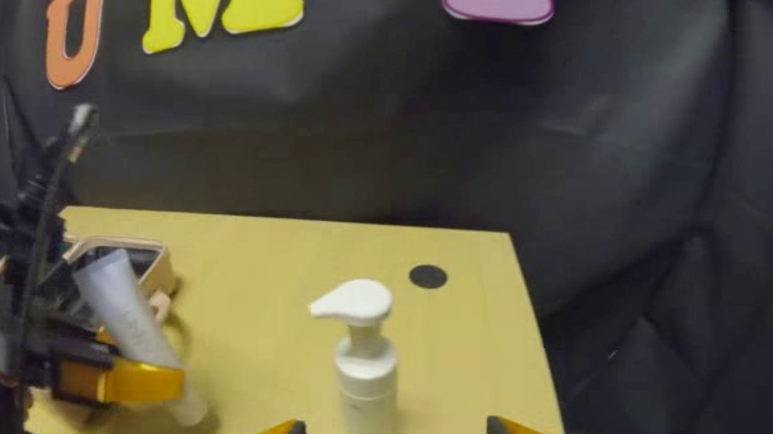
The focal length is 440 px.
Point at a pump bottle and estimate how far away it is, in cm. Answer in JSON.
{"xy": [365, 390], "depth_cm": 30.0}
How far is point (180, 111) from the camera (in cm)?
67.6
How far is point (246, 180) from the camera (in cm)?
75.5
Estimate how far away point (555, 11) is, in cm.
51.2
